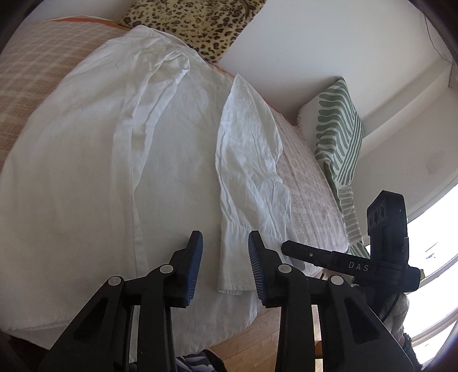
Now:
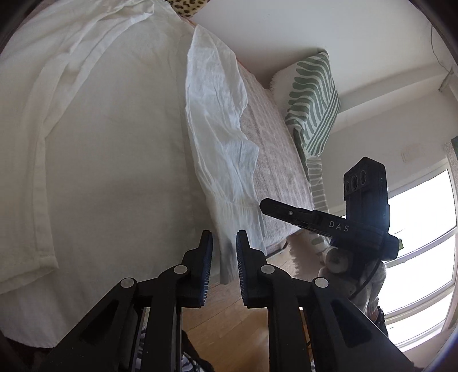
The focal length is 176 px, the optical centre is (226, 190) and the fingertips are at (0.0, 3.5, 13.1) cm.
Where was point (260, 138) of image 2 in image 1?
[295, 180]
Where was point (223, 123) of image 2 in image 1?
[259, 167]
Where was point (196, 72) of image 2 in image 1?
[235, 121]
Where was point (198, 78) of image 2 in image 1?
[237, 126]
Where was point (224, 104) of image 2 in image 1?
[261, 150]
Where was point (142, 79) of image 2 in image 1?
[196, 142]
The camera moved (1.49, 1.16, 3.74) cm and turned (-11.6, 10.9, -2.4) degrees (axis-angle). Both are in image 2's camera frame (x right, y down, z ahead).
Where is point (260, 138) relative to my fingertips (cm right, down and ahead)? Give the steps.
In image 1: (295, 180)
Lens distortion: small
Corrected for the turn = (295, 180) rotated by (11.6, -10.9, 2.4) degrees = (261, 147)
Parallax in y = 147 − 138 = 9 px, too small to triangulate
Depth ≈ 33.7 cm
Right of the camera ≈ 6.8 cm
Down from the camera ≈ -10.4 cm
From the fingertips = (right, down, depth) − fingertips = (6.8, -10.4, 33.7) − (0.0, 3.5, 13.1) = (6.8, -13.9, 20.6) cm
Between the fingers? no
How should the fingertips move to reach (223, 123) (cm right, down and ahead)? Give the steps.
In image 1: (259, 167)
Lens distortion: too large to triangulate
Depth ≈ 21.4 cm
Right of the camera ≈ -0.4 cm
Down from the camera ≈ -8.6 cm
From the fingertips = (right, down, depth) − fingertips = (-0.4, -8.6, 21.4) − (0.0, 3.5, 13.1) = (-0.4, -12.1, 8.3) cm
Between the fingers? no
